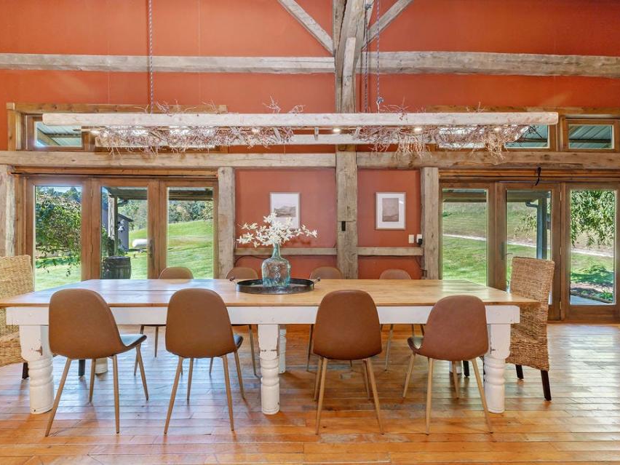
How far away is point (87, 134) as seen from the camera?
4637 mm

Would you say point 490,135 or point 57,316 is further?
point 490,135

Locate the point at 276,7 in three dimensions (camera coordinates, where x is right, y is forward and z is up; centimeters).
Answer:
(-48, 473, 322)

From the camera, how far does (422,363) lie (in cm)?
344

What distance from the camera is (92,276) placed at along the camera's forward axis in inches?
189

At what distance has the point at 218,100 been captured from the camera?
475 cm

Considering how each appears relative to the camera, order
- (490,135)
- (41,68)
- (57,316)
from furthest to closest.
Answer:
(41,68) → (490,135) → (57,316)

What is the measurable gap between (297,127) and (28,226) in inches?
177

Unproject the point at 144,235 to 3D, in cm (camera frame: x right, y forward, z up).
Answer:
(-249, 487, -4)

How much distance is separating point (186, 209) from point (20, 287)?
2318 mm

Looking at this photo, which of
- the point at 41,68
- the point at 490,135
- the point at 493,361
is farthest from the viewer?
the point at 41,68

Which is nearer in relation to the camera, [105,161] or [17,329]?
[17,329]

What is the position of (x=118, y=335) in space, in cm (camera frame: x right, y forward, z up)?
(-130, 221, -70)

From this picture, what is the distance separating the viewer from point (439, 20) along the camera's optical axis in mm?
4832

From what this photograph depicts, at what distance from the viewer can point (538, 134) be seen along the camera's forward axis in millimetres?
5101

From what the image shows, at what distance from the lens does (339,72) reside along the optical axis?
4.44 m

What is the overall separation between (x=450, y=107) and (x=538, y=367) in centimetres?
358

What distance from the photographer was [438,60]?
15.4 feet

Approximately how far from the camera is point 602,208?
5237 mm

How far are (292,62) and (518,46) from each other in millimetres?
3277

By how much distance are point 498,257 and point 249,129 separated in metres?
4.23

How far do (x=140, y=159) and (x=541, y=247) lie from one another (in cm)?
610
